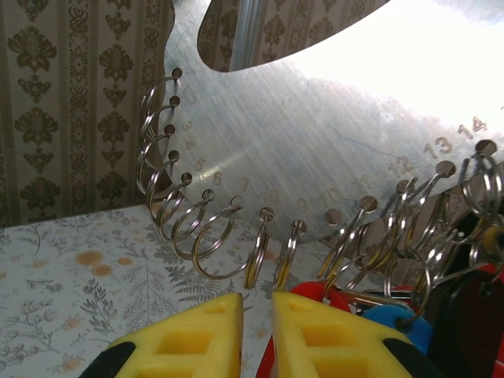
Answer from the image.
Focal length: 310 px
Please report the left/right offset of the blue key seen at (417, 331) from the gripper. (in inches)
1.6 inches right, roughly.
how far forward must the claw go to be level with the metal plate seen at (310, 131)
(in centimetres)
About 1.5 centimetres along the axis.
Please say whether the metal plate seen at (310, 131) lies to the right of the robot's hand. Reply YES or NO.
YES
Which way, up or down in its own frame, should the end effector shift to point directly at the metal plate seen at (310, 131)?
Move the gripper up.
